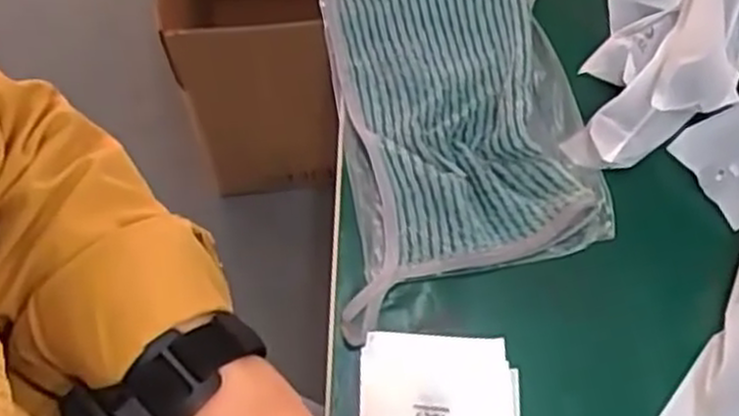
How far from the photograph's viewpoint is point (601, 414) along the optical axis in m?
0.413

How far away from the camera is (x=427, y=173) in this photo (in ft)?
1.462

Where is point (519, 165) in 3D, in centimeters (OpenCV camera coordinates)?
(9.0, -2.6, 45.4)

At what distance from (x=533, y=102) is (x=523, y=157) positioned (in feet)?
0.134

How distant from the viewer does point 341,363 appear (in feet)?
1.371

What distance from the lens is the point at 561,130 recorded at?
0.475m

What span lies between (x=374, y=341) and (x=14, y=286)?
0.168m

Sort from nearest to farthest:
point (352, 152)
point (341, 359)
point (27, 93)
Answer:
point (27, 93)
point (341, 359)
point (352, 152)

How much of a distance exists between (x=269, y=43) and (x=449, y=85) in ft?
1.646

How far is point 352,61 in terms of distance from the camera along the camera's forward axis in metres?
0.486

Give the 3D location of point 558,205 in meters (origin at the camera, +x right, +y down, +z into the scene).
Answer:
(0.109, -0.002, 0.436)

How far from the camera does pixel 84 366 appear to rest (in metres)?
0.371

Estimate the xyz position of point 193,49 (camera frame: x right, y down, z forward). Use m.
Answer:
(-0.205, -0.192, 0.949)

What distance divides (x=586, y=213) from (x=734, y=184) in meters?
0.095

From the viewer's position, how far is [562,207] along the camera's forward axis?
0.435 m

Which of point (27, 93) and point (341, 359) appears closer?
point (27, 93)

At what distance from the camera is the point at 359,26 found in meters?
0.497

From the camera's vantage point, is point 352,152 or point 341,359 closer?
point 341,359

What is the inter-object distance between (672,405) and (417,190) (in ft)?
0.584

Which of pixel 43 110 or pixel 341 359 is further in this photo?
pixel 341 359

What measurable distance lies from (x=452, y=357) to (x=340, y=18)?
0.226 m

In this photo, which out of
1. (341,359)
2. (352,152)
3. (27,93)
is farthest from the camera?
(352,152)

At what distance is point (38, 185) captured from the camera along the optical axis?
0.353 metres
